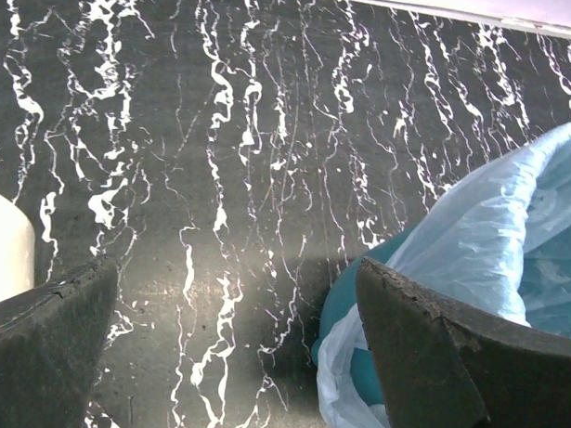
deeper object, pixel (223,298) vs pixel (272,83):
pixel (272,83)
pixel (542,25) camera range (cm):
77.2
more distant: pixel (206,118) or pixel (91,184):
pixel (206,118)
